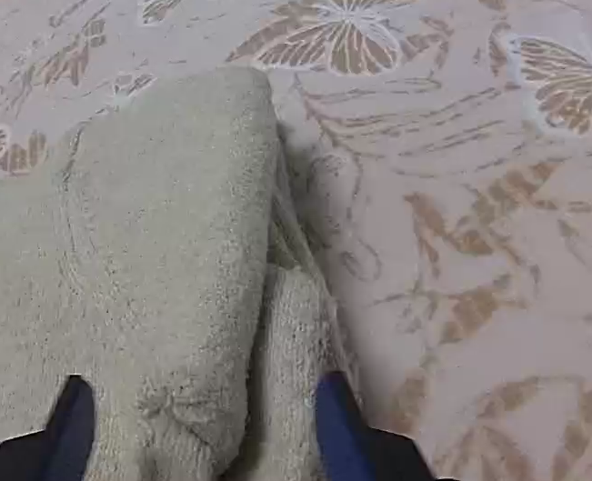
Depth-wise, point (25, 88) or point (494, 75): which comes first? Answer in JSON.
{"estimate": "point (494, 75)"}
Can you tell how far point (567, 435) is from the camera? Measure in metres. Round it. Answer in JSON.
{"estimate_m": 0.17}
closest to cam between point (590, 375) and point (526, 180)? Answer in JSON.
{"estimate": "point (590, 375)"}
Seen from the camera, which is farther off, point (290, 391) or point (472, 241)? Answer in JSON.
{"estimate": "point (472, 241)"}
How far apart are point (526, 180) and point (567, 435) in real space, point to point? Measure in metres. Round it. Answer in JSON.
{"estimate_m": 0.11}
